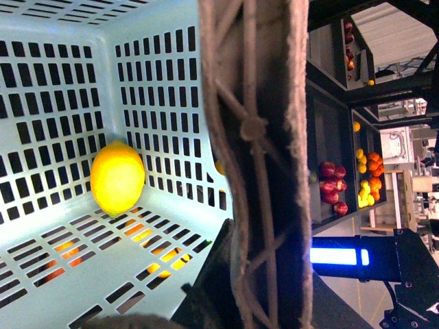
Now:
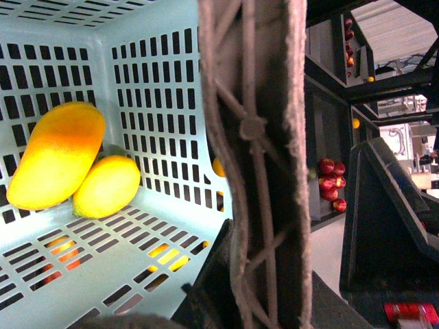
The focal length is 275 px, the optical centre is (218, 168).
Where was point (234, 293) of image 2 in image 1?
on the gripper
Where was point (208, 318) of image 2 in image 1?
on the gripper
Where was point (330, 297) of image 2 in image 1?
on the gripper
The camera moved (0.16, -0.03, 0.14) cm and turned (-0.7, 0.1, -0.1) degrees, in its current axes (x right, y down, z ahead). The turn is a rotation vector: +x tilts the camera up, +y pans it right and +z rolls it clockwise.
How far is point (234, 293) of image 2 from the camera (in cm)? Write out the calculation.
In image 1: it moves with the camera, so can't triangulate
Depth ≈ 5.5 cm
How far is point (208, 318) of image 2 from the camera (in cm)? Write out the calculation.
In image 1: it moves with the camera, so can't triangulate
Depth ≈ 5.4 cm
